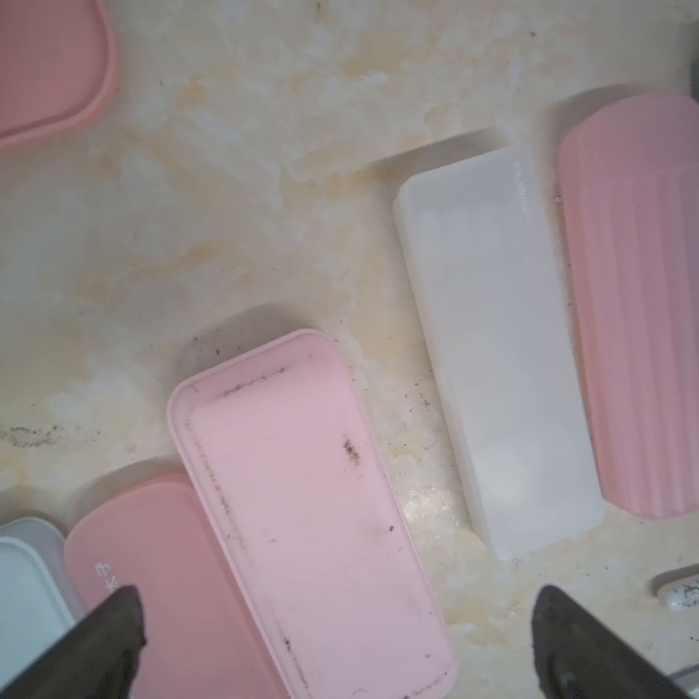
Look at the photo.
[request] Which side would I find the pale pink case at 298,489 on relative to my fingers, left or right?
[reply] left
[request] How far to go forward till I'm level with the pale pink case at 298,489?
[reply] 87mm
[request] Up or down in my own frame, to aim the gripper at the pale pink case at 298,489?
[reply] down
